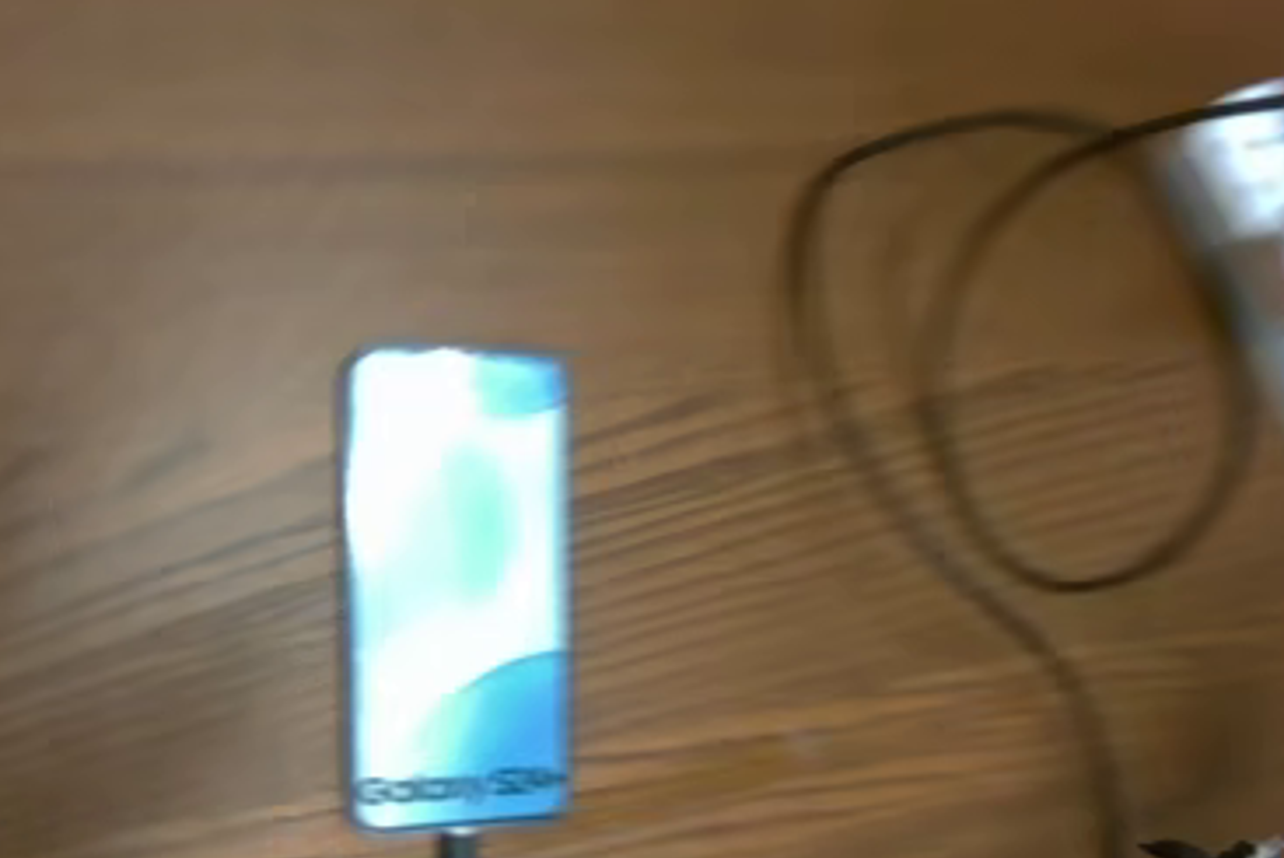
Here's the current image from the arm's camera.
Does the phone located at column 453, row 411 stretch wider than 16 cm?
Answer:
Nope
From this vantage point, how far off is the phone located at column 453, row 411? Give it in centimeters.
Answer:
37.9
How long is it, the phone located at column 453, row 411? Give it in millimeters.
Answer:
159
